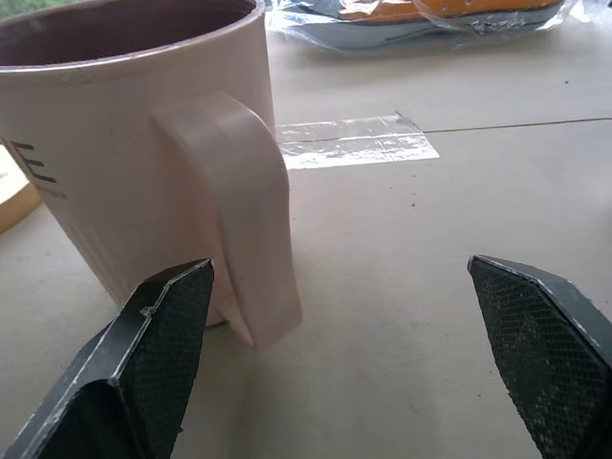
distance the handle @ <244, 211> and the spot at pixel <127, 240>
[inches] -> About 1.6 inches
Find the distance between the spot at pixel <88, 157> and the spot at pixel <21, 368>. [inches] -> About 3.8 inches
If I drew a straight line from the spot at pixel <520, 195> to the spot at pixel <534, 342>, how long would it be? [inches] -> About 5.6 inches
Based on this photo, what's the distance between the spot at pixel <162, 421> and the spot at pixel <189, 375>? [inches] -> About 0.5 inches
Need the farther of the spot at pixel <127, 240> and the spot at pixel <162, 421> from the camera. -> The spot at pixel <127, 240>
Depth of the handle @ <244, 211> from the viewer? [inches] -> About 3.5 inches
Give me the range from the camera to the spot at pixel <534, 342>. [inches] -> About 2.8 inches
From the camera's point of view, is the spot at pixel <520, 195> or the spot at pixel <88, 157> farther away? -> The spot at pixel <520, 195>
